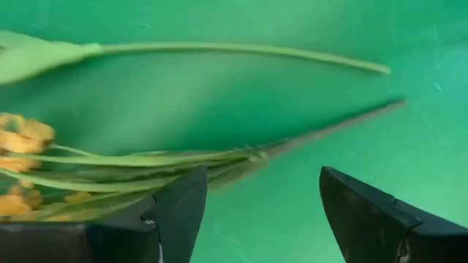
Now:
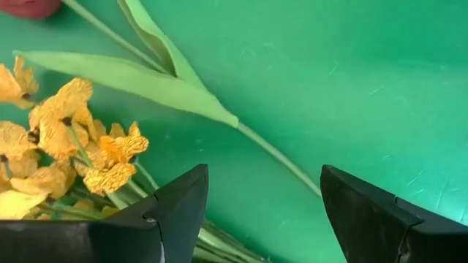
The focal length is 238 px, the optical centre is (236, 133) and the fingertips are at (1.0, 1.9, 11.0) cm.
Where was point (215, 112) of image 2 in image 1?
[71, 54]
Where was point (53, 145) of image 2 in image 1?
out of view
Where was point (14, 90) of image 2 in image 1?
out of view
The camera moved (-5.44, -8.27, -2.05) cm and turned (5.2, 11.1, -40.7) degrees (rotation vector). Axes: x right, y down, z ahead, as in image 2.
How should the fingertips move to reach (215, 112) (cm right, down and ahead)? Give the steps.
In image 1: (71, 54)
Lens distortion: small
With the camera's turn undone = (71, 54) rotated by (-5.2, -11.1, 40.7) degrees = (105, -44)
Disparity in y = -44 - 112 = -156 px
Pixels from centre = -44 - 133 = -177 px
Depth = (focal length * move down - pixels from centre * move ahead) / disparity = (238 * (-8.27) - (-177) * (-2.05)) / (-156) = (-1968.26 - 362.85) / (-156) = -2331.11 / (-156) = 14.9 cm
Right of the camera = (x - centre x) * depth / focal length = (215 - 236) * 14.9 / 238 = -1.3 cm
Down from the camera = (y - centre y) * depth / focal length = (112 - 133) * 14.9 / 238 = -1.3 cm
Offset = (right, down, depth) - fingertips = (-1.3, -1.3, 14.9) - (1.0, 1.9, 11.0) = (-2.3, -3.2, 3.9) cm
Would the fingertips close on that exact spot? no
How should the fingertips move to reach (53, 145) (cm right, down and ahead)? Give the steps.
In image 1: out of view, so can't triangulate
Depth: about 11.0 cm
Right of the camera: about -8.6 cm
Down from the camera: about 0.5 cm
Offset = (right, down, depth) - fingertips = (-8.6, 0.5, 11.0) - (1.0, 1.9, 11.0) = (-9.6, -1.4, 0.0) cm
Would the fingertips close on that exact spot? no
